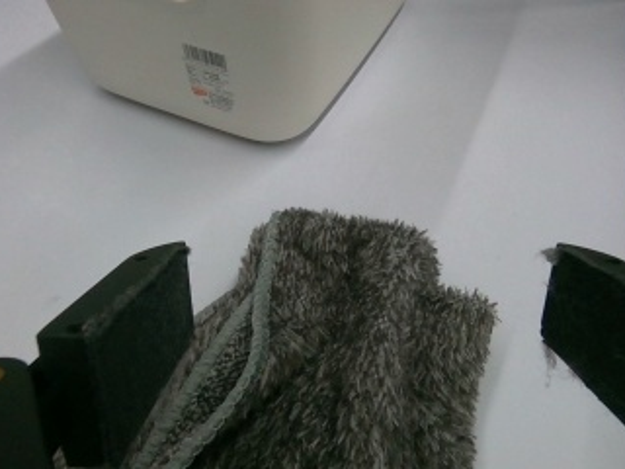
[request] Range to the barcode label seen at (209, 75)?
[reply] Around 9.0 inches.
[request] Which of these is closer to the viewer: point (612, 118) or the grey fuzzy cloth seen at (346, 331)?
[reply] It's the grey fuzzy cloth seen at (346, 331).
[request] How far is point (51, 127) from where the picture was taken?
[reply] Depth: 10.9 inches.
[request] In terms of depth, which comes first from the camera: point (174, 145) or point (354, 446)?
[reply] Point (354, 446) sits closer.
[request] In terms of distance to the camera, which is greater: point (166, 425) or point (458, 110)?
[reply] Point (458, 110) sits farther back.
